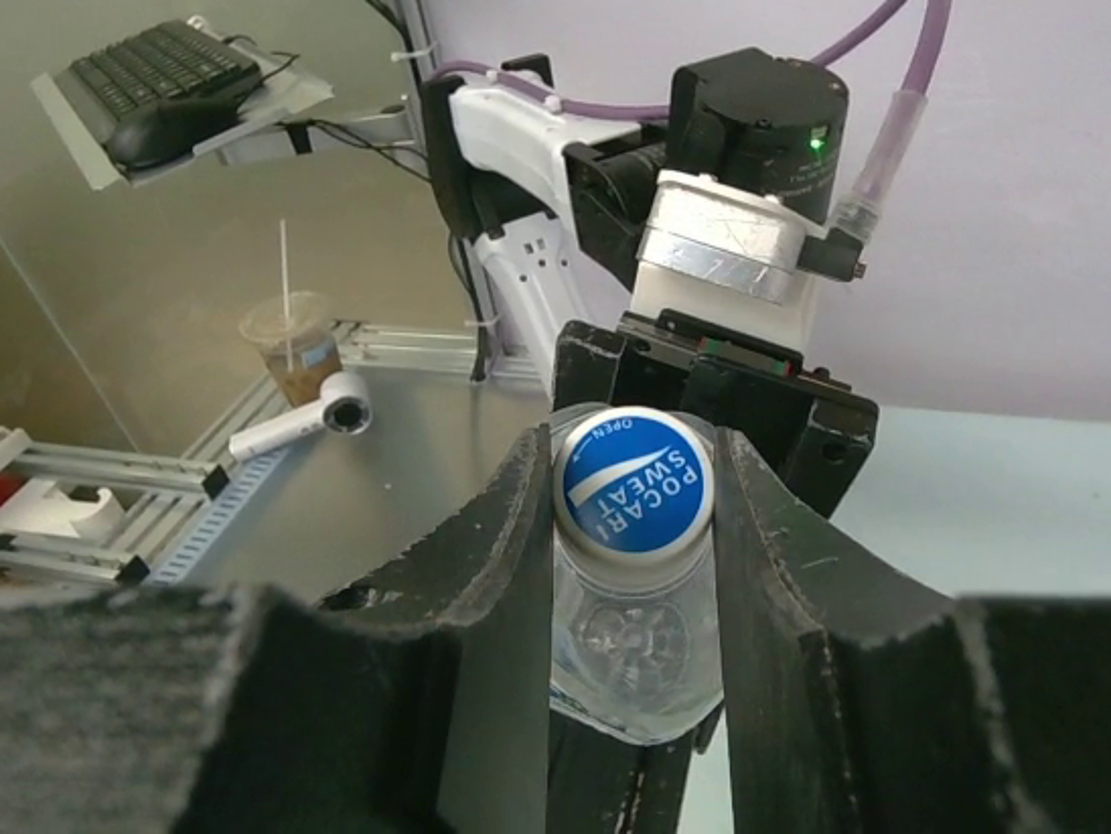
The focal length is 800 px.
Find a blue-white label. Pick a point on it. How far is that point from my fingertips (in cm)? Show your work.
Where the fingertips would meet: at (641, 442), depth ~ 14.9 cm
Blue-white label: at (635, 483), depth ~ 13.6 cm
Ahead = object depth - fingertip depth = 13.6 - 14.9 = -1.3 cm
Right of the fingertips ~ -0.1 cm
Down from the fingertips ~ 0.6 cm
Straight-line distance = sqrt(ahead**2 + right**2 + down**2) = sqrt((-1.3)**2 + (-0.1)**2 + 0.6**2) = 1.4 cm
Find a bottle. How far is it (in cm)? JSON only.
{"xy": [635, 621], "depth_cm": 15.0}
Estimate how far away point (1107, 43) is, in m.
0.650
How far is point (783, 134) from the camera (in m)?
0.275
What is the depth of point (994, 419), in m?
0.819
